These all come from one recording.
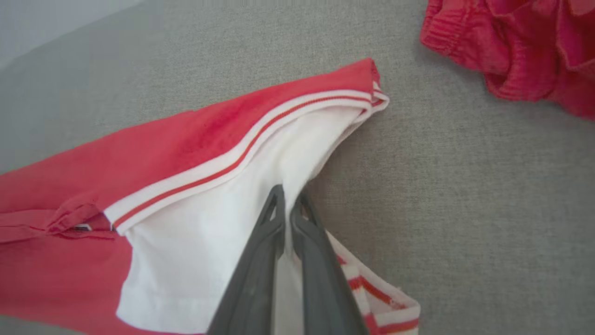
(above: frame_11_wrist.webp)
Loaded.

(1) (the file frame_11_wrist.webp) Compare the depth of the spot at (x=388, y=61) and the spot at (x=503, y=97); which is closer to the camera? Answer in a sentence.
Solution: Of the spot at (x=388, y=61) and the spot at (x=503, y=97), nearest the camera position is the spot at (x=503, y=97).
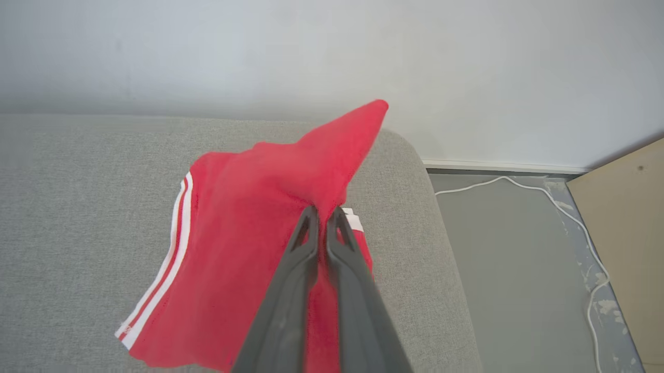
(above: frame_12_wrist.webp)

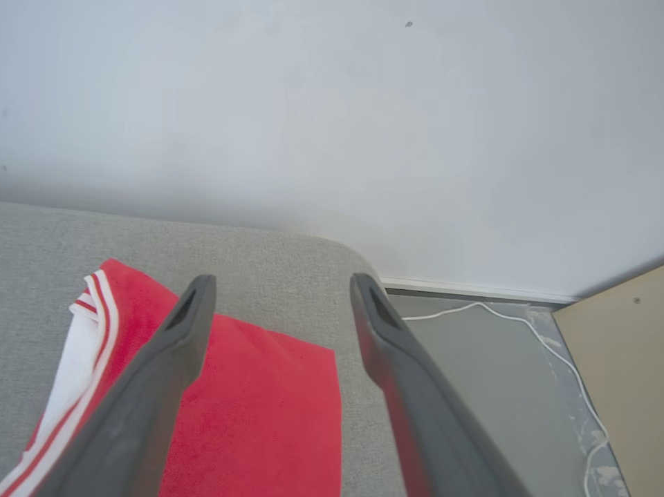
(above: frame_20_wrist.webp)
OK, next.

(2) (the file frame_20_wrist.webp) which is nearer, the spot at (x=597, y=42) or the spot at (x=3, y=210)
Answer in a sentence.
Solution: Of the spot at (x=597, y=42) and the spot at (x=3, y=210), the camera is closer to the spot at (x=3, y=210).
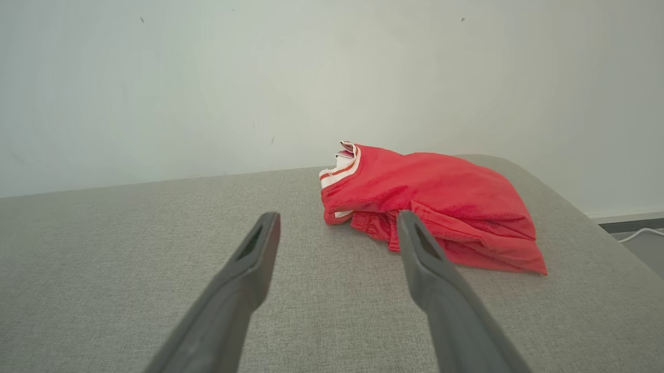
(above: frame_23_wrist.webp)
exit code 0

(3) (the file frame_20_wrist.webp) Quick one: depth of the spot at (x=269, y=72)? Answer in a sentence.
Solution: The camera's distance to the spot at (x=269, y=72) comes out to 306 millimetres.
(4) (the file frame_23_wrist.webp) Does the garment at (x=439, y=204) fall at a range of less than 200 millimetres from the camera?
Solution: No
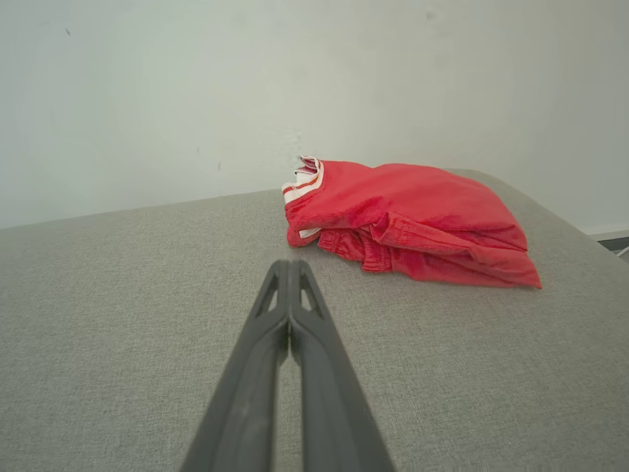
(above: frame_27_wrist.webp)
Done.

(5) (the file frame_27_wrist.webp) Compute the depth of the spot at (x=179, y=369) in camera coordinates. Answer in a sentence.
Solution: Relative to the camera, the spot at (x=179, y=369) sits at a depth of 214 millimetres.
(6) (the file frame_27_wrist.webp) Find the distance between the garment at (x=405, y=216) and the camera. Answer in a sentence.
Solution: Relative to the camera, the garment at (x=405, y=216) sits at a depth of 264 millimetres.
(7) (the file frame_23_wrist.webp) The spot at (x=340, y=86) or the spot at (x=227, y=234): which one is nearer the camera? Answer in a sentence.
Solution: Of the two, the spot at (x=340, y=86) and the spot at (x=227, y=234), the one nearest the camera is the spot at (x=227, y=234).
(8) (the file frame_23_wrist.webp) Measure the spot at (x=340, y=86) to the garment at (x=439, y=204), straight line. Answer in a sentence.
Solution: The spot at (x=340, y=86) and the garment at (x=439, y=204) are 368 millimetres apart.
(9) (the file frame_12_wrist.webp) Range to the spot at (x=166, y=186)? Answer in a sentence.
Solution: As far as I can tell, the spot at (x=166, y=186) is 276 millimetres from the camera.
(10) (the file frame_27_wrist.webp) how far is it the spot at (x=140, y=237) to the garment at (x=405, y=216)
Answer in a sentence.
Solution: A straight line from the spot at (x=140, y=237) to the garment at (x=405, y=216) would be 284 millimetres long.
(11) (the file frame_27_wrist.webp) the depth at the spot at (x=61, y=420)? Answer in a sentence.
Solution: The spot at (x=61, y=420) lies at roughly 189 millimetres from the camera.
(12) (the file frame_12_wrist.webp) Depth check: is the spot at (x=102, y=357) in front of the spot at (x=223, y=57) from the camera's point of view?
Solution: Yes
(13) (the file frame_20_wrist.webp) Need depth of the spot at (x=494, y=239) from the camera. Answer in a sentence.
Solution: The distance from the camera to the spot at (x=494, y=239) is 609 millimetres.
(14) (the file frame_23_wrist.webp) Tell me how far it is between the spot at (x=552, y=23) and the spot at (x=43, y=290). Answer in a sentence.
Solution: Measured point to point, the spot at (x=552, y=23) and the spot at (x=43, y=290) are 811 millimetres apart.
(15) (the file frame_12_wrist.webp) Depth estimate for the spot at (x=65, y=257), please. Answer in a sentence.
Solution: Relative to the camera, the spot at (x=65, y=257) sits at a depth of 223 millimetres.
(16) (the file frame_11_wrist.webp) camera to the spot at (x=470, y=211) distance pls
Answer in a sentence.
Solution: The camera's distance to the spot at (x=470, y=211) comes out to 111 millimetres.
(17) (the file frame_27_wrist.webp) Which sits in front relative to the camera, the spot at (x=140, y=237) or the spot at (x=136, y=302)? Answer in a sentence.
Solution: For the spot at (x=140, y=237) versus the spot at (x=136, y=302), closer to the camera is the spot at (x=136, y=302).
